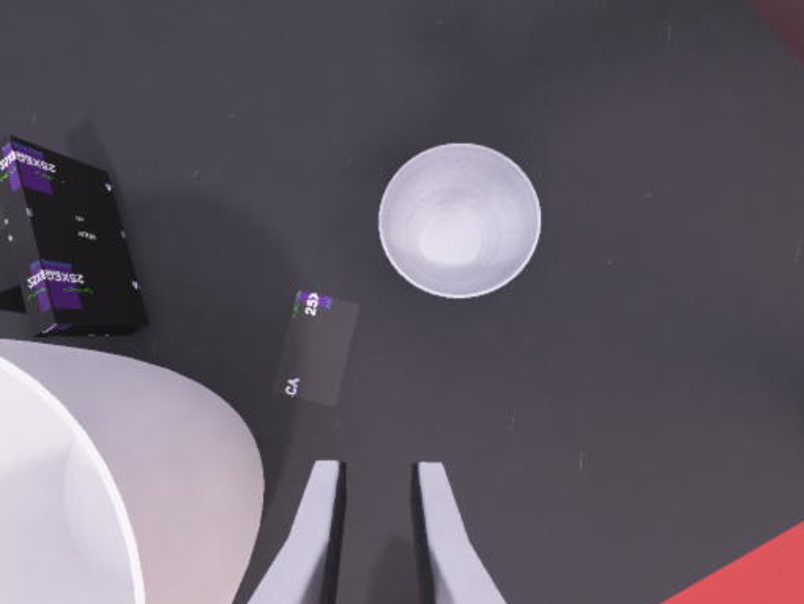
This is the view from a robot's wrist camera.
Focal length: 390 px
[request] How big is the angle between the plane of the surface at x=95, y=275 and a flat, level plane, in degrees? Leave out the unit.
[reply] 72
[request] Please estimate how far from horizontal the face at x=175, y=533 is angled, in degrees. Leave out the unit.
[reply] 90
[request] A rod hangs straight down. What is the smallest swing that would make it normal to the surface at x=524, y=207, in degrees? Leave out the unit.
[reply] 67
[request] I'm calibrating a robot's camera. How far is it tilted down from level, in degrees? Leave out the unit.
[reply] 80
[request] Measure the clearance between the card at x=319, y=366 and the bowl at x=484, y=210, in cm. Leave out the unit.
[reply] 5.2
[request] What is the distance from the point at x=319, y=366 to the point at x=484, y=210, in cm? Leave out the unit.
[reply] 18.1
